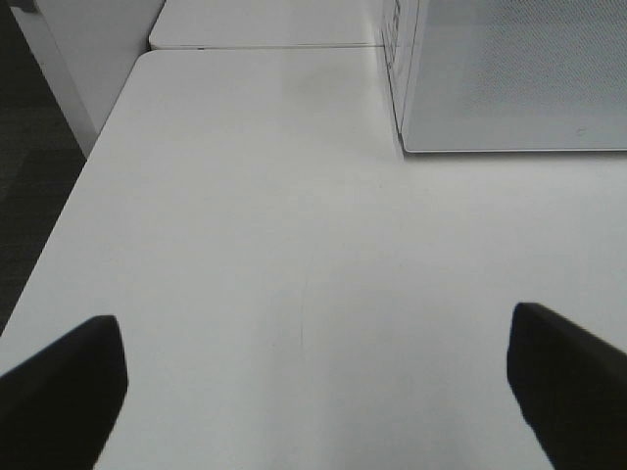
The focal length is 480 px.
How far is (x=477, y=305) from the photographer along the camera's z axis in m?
0.410

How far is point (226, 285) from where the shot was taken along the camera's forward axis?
1.412 feet

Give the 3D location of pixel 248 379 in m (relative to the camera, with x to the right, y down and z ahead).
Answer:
(-0.048, 0.126, 0.370)

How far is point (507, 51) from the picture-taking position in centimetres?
43.4

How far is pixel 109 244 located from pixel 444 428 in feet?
1.103

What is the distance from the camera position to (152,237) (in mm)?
472

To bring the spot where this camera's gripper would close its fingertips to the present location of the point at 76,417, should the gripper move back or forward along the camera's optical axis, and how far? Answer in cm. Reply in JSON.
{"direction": "back", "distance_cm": 2.2}

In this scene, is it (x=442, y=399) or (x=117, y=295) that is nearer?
(x=442, y=399)

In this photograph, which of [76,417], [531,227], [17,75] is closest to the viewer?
[76,417]

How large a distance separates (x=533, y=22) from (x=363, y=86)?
0.259 metres

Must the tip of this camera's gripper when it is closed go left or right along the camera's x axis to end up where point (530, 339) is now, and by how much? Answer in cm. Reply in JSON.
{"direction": "right", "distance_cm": 4.9}

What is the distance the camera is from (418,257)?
1.468ft

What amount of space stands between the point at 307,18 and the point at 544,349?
0.765 meters

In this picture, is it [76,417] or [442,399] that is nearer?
[76,417]

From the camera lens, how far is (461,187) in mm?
506

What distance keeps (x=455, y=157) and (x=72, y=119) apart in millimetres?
447

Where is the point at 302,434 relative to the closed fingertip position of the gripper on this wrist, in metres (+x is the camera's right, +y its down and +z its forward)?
(-0.007, 0.123, 0.221)

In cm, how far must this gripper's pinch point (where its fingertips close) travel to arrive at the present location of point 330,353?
27.4

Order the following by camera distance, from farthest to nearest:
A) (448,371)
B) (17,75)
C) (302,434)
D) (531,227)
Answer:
1. (17,75)
2. (531,227)
3. (448,371)
4. (302,434)

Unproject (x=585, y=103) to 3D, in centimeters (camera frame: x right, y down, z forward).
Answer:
(26.5, -10.7, 47.4)

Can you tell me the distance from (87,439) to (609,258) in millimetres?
461

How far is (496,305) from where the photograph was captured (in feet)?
1.343

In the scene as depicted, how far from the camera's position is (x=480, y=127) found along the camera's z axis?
0.499m

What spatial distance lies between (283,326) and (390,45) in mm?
404

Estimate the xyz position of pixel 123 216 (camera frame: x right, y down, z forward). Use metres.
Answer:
(-0.191, 0.003, 0.493)

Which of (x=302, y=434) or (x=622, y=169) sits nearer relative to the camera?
(x=302, y=434)

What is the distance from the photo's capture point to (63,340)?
103 millimetres
